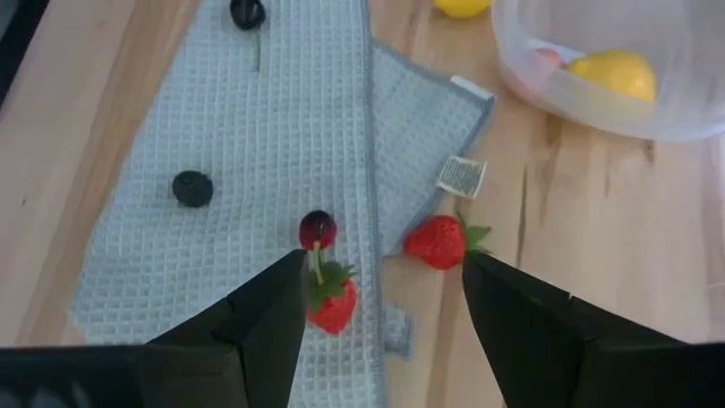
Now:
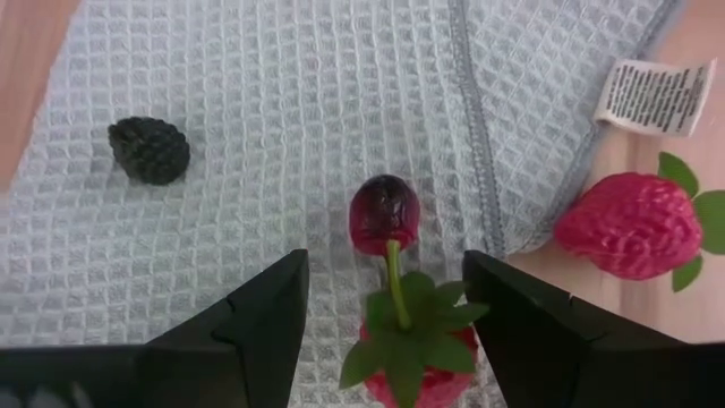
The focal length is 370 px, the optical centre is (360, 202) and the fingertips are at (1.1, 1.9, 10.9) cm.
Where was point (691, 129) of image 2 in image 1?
[474, 195]
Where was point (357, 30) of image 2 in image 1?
[313, 128]
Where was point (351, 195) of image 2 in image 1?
[300, 220]
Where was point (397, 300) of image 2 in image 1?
[317, 271]
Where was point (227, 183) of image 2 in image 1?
[233, 209]
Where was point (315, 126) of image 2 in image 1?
[285, 180]
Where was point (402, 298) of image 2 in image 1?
[319, 270]
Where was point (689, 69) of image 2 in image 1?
[479, 164]
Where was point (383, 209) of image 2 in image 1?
[315, 227]
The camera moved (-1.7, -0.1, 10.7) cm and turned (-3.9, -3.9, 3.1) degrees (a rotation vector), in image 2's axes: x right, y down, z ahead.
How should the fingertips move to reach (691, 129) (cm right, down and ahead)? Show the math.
Same point in image 1: (474, 195)
Lens distortion: small
With the camera's turn undone = (474, 195) rotated by (3.9, 3.9, -3.1) degrees = (502, 162)
Parallax in x = 502 − 691 = -189 px
Pixels from centre = 502 − 360 = 142 px
Depth = (focal length × move right − pixels from centre × move ahead) / parallax = (370 × (-1.7) − 142 × 10.7) / (-189) = (-629 − 1519.4) / (-189) = -2148.4 / (-189) = 11.4 cm
Right of the camera = (x − centre x) × depth / focal length = (691 − 360) × 11.4 / 370 = 10.2 cm
Down from the camera = (y − centre y) × depth / focal length = (129 − 202) × 11.4 / 370 = -2.2 cm
From the fingertips = (right, down, depth) − fingertips = (10.2, -2.2, 11.4) − (1.1, 1.9, 10.9) = (9.1, -4.1, 0.5) cm
Between the fingers? no
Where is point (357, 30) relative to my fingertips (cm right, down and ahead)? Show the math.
Same point in image 1: (313, 128)
Lens distortion: small
With the camera's turn undone = (313, 128) rotated by (3.9, 3.9, -3.1) degrees = (333, 104)
Parallax in y = 104 − 30 = 74 px
Pixels from centre = 104 − 202 = -98 px
Depth = (focal length × move down − pixels from centre × move ahead) / parallax = (370 × (-0.1) − (-98) × 10.7) / 74 = (-37 − (-1048.6)) / 74 = 1011.6 / 74 = 13.7 cm
Right of the camera = (x − centre x) × depth / focal length = (357 − 360) × 13.7 / 370 = -0.1 cm
Down from the camera = (y − centre y) × depth / focal length = (30 − 202) × 13.7 / 370 = -6.4 cm
From the fingertips = (right, down, depth) − fingertips = (-0.1, -6.4, 13.7) − (1.1, 1.9, 10.9) = (-1.2, -8.3, 2.8) cm
Between the fingers? no
